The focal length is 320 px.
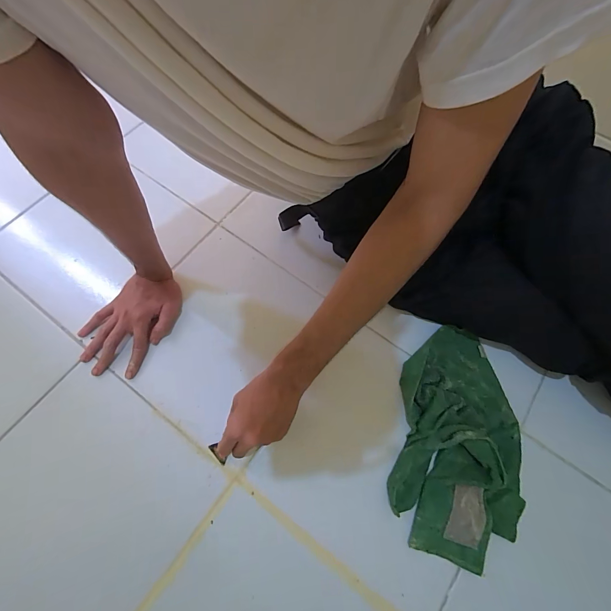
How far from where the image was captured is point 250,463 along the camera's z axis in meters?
0.447

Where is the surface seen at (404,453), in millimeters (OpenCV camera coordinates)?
(139, 206, 446)

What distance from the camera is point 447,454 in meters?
0.439

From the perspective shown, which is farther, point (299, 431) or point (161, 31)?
point (299, 431)

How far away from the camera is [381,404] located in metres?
0.485

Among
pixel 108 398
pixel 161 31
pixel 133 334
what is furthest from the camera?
pixel 108 398

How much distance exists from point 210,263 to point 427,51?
1.466 feet

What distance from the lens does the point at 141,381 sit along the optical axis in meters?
0.478

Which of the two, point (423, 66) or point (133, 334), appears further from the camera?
point (133, 334)

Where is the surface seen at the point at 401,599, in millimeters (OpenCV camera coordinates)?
(119, 364, 395)

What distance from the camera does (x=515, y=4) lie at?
0.172 m

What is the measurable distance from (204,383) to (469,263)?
1.389 ft

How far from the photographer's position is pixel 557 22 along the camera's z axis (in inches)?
7.02

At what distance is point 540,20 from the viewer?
0.177 metres

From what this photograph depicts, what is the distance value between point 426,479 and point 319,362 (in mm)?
231

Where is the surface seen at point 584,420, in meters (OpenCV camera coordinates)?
(0.423, 0.175, 0.484)

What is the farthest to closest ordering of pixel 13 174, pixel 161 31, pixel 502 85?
pixel 13 174, pixel 502 85, pixel 161 31

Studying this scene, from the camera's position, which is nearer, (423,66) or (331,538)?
(423,66)

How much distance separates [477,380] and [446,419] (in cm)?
9.3

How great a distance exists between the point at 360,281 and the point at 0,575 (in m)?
0.577

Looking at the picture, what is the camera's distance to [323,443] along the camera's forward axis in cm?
46.9

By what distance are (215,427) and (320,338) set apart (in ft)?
0.749

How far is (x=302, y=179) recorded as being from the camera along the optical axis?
12.80 inches
